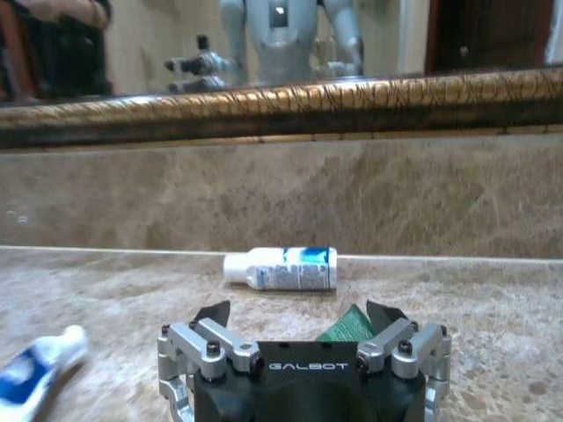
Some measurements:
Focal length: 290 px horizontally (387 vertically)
The physical length of the small white tube at (x=281, y=267) comes to roughly 5.5 inches.
